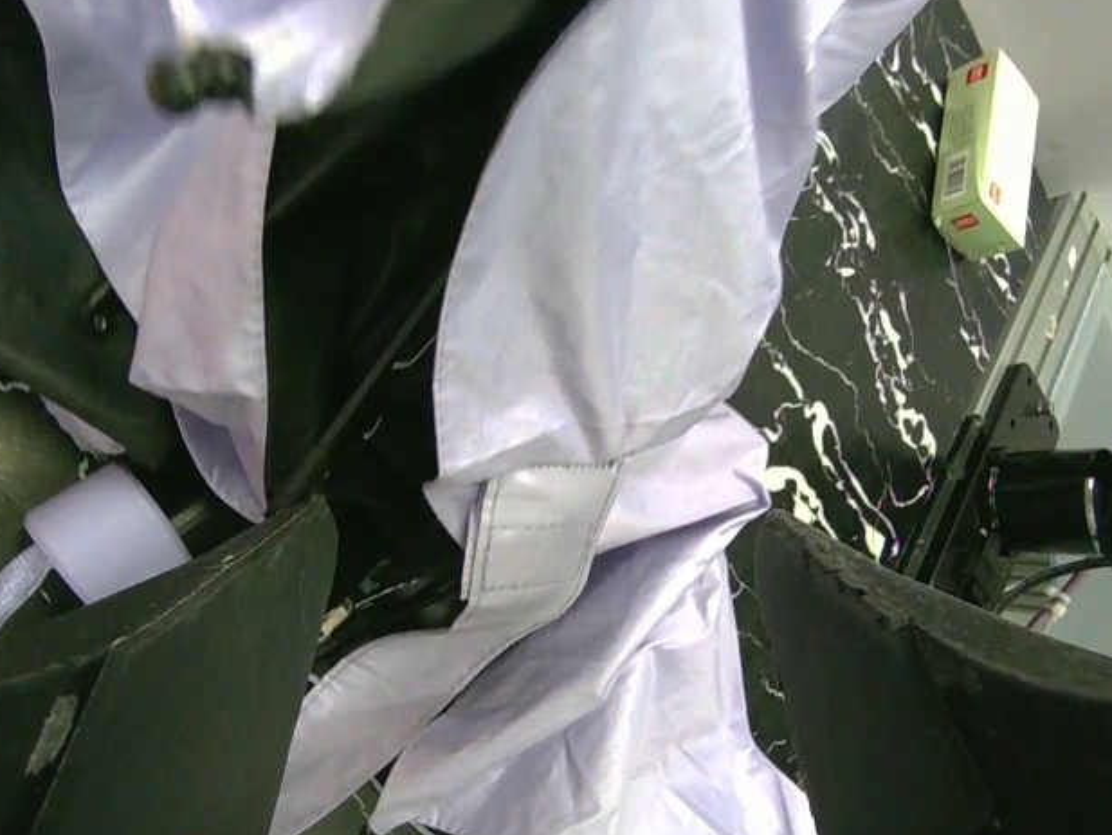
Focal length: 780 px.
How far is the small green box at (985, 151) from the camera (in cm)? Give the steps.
True span ≈ 12.7 cm
Edge pixels: (974, 259), (997, 51)
Span in the image = √((997 − 974)² + (259 − 51)²) = 209 px
Distance = focal length × true span ÷ span in the image = 780 × 12.7 ÷ 209 = 47.4 cm
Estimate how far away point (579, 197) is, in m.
0.114
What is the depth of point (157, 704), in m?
0.085
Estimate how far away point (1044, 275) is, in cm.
56.4
